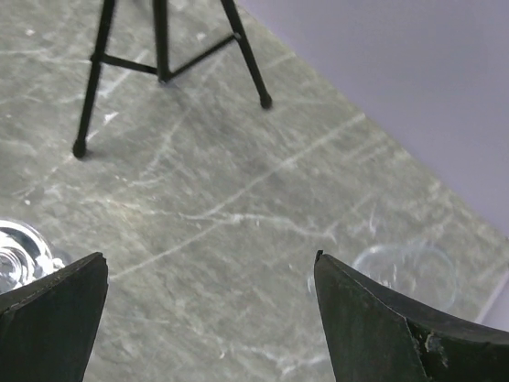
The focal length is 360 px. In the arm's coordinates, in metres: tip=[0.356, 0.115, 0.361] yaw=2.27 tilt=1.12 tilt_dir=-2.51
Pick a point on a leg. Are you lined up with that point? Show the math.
Leg: pixel (94, 78)
Where the gripper would land if it went straight down: (183, 291)
Offset right in the image ≈ -0.107 m
Offset up in the image ≈ 0.222 m
Image right, in the arm's axes = (cos(yaw), sin(yaw)) = (cos(2.27), sin(2.27)) = (-0.644, 0.765)
Image up, in the arm's axes = (-sin(yaw), cos(yaw)) = (-0.765, -0.644)
Move = offset right * image right + offset up * image up = -0.107 * (-0.644, 0.765) + 0.222 * (-0.765, -0.644) = (-0.101, -0.225) m
Target = tip + move = (0.356, 0.115) + (-0.101, -0.225) = (0.255, -0.110) m
Distance to move = sqrt((-0.101)^2 + (-0.225)^2) = 0.247 m
Lined up (within 0.02 m)? 0.247 >= 0.02, so no
